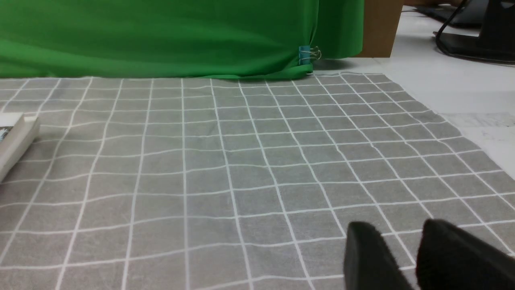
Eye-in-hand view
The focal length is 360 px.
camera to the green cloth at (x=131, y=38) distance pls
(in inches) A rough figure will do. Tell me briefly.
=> Close to 22in.
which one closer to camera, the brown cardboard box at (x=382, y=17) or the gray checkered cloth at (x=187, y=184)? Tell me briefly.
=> The gray checkered cloth.
